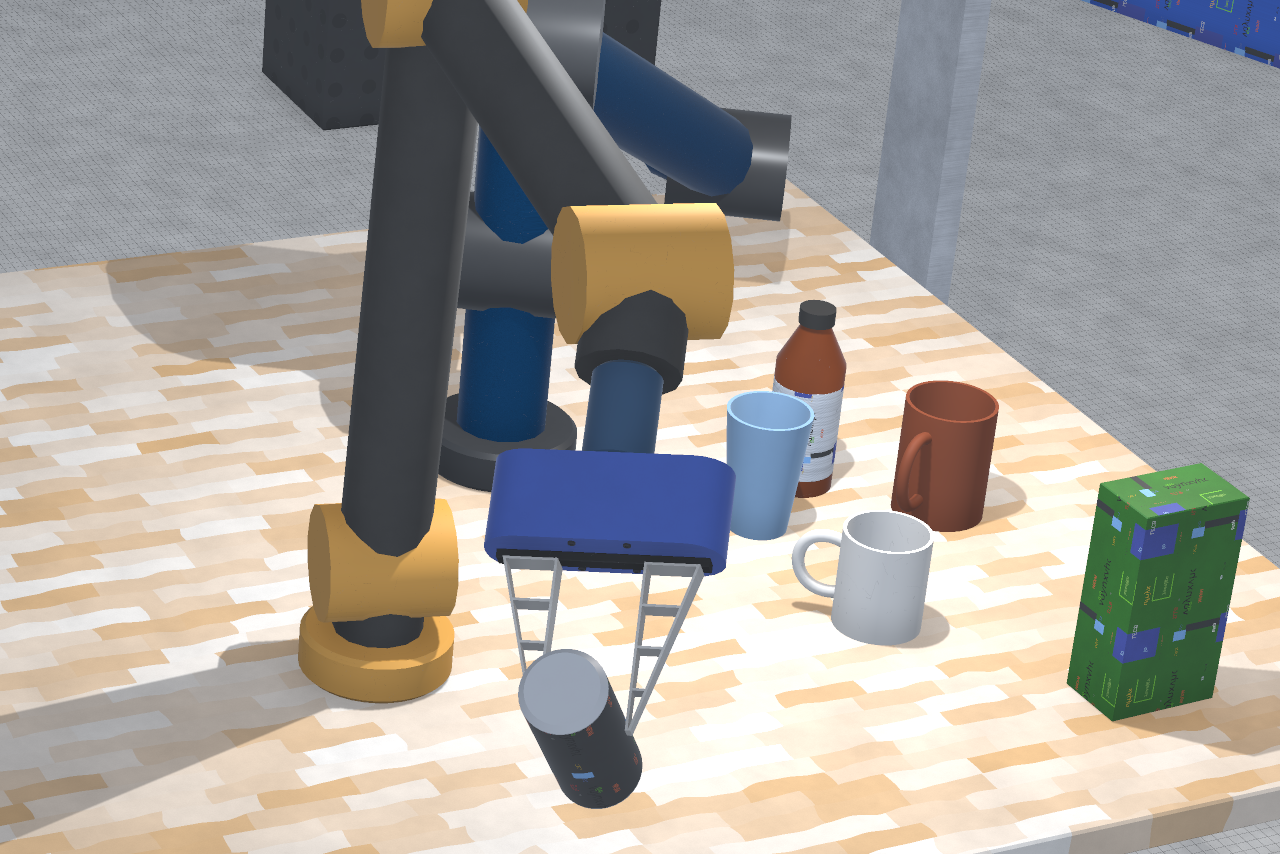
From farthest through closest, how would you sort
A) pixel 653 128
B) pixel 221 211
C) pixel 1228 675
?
pixel 221 211 → pixel 653 128 → pixel 1228 675

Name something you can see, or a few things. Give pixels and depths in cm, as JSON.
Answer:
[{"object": "can", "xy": [580, 728], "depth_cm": 214.9}]

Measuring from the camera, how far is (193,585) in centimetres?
286.6

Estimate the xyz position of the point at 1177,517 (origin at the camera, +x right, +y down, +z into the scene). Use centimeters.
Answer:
(39.4, 6.6, 274.9)

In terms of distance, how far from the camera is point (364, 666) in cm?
272.0

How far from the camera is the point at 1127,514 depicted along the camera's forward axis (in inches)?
108.44

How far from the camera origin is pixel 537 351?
3025 millimetres

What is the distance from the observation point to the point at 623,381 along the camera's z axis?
7.509 ft

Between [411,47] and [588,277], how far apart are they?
276 millimetres

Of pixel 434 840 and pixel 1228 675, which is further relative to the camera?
pixel 1228 675

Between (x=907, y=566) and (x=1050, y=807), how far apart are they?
24.8 centimetres

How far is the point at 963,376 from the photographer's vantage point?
3.33 meters

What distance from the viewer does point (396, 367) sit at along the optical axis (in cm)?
261.3

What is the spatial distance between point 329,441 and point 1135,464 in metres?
0.69

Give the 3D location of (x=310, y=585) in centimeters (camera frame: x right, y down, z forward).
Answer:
(-24.3, 11.7, 276.6)

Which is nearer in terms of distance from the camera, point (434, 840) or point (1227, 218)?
point (434, 840)

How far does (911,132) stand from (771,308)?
109.8cm

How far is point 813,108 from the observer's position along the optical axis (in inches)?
244.59
